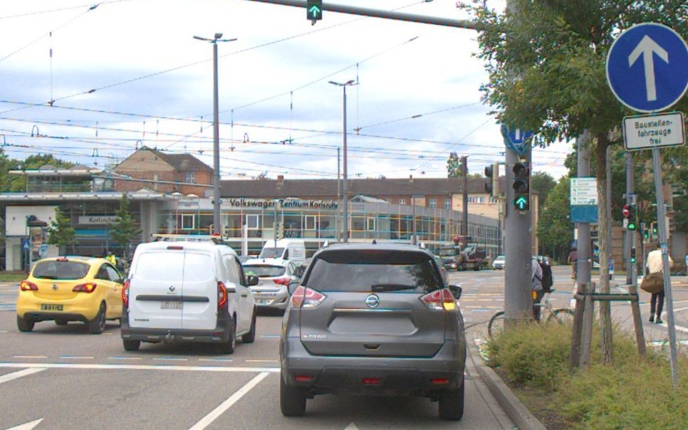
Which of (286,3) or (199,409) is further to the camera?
(286,3)

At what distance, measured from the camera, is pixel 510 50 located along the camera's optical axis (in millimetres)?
12391

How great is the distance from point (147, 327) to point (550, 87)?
29.5 ft

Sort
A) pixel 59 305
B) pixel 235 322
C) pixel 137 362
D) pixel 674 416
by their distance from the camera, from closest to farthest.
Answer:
1. pixel 674 416
2. pixel 137 362
3. pixel 235 322
4. pixel 59 305

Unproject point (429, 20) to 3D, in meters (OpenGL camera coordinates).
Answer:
(1.49, 3.23, -20.14)

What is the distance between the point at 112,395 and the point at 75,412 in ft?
5.09

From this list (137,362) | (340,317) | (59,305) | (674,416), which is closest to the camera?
(674,416)

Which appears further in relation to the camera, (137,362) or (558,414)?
(137,362)

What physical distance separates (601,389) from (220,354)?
10166mm

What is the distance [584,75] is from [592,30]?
1.72 metres

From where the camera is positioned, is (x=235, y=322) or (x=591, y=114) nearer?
(x=591, y=114)

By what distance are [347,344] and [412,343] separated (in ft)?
1.91

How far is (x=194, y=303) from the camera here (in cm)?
1791

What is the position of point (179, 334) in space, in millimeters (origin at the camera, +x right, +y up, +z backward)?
(-2577, -1784, -17864)

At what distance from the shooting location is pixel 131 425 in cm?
1051

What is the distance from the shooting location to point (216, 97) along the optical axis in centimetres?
6806

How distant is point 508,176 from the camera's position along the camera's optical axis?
66.2 feet

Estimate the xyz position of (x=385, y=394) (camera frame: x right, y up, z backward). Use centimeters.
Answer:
(39, -159, -1066)

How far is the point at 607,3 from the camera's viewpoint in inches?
441

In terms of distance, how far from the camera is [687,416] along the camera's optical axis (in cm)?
730

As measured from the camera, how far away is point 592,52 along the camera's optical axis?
39.1 ft

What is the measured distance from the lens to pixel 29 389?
13170mm

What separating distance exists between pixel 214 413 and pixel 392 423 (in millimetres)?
1829
